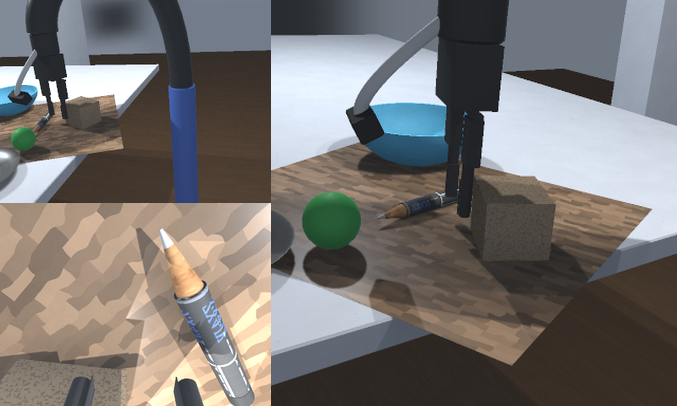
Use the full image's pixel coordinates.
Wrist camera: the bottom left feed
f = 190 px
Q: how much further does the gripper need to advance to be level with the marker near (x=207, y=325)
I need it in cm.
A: 0.8 cm.
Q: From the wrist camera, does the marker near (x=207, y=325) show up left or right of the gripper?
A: Right.
